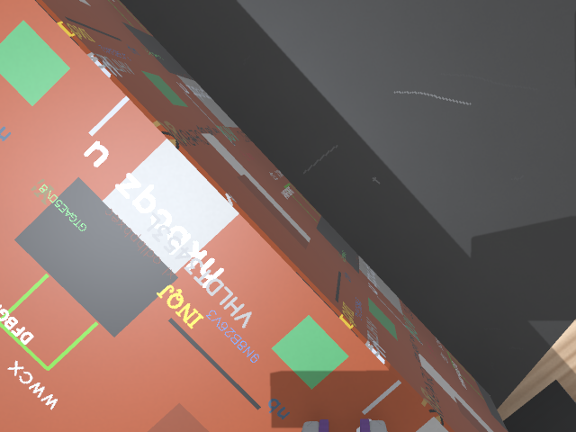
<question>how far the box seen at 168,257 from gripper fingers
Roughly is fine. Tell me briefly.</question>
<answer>My estimate: 50 millimeters.</answer>
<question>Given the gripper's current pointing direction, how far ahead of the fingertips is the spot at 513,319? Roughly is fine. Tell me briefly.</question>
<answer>Something like 76 millimeters.</answer>
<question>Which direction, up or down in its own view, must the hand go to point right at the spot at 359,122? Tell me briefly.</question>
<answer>The answer is up.</answer>
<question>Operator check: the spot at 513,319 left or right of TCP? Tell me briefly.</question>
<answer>I'd say right.</answer>
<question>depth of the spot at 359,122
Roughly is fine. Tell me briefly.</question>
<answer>Its depth is about 184 millimeters.</answer>
